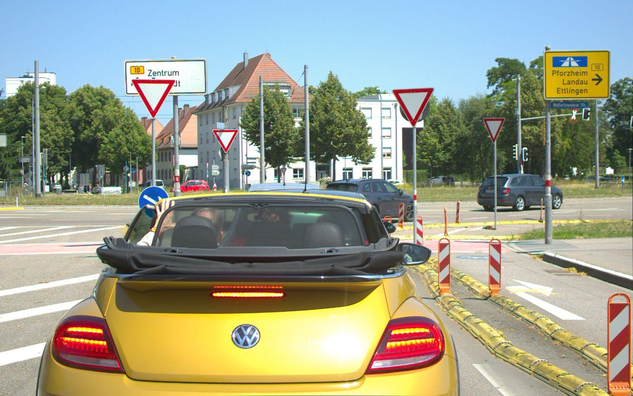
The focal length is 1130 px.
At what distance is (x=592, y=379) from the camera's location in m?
8.77

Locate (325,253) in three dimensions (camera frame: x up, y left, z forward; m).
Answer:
(-0.30, -0.06, 5.74)

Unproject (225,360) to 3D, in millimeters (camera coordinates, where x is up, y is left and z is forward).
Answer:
(-638, 344, 4369)

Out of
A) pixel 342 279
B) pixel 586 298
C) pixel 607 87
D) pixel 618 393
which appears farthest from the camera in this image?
pixel 607 87

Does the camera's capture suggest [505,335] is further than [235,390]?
Yes

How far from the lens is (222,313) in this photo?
4.52 metres

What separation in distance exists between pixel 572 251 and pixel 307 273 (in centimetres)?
1953

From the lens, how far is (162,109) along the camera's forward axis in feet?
69.8

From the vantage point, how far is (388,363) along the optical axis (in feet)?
14.6

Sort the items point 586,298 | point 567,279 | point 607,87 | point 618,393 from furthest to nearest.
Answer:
1. point 607,87
2. point 567,279
3. point 586,298
4. point 618,393

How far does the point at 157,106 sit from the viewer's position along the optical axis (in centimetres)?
2137

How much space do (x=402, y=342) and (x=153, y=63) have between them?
842 inches

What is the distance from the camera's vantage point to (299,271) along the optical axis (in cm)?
482

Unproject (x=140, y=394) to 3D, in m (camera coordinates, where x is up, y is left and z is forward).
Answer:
(-0.77, 0.67, 4.34)

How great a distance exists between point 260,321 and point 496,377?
4771 millimetres

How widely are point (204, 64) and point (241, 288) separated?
69.4ft

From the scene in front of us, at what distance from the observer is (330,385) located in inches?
172

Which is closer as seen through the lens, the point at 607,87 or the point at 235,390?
the point at 235,390

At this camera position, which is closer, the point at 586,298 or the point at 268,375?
the point at 268,375

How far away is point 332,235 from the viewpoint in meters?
5.75

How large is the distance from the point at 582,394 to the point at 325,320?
3963 mm

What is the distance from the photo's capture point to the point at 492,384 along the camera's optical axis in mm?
7554

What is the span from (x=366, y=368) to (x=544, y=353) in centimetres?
590
